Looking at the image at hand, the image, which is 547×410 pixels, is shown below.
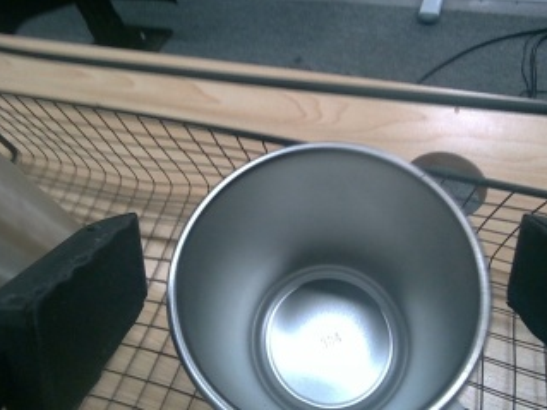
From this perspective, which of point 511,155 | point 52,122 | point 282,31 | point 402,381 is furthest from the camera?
point 282,31

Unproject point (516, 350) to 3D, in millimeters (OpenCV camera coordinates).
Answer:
(116, 70, 171)

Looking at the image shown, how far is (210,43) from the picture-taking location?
1407 millimetres

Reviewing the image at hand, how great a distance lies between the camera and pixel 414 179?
0.098 m

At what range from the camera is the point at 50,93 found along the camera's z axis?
33.4 cm

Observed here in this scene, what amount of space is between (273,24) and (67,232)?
1.428m

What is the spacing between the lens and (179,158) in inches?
10.60

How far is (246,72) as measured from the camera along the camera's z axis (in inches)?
12.00

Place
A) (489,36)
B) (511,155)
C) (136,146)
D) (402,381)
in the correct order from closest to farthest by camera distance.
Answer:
(402,381)
(511,155)
(136,146)
(489,36)

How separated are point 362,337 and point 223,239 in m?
0.058

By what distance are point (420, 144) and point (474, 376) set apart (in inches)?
5.59

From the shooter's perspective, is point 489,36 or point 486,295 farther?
point 489,36

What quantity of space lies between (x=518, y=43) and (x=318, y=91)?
1266mm

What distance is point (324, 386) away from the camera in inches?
4.64

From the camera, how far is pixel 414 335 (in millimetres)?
115

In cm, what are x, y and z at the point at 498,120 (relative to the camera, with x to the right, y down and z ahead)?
(15.2, -5.7, 24.3)

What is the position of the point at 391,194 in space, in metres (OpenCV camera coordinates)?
(0.033, -0.003, 0.103)

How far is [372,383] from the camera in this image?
116 millimetres

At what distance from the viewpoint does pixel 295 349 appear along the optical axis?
11.5 cm

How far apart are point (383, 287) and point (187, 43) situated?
4.935 ft

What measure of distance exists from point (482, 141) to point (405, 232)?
0.567 feet

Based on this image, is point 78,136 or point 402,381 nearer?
point 402,381

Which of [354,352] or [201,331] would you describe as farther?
[354,352]
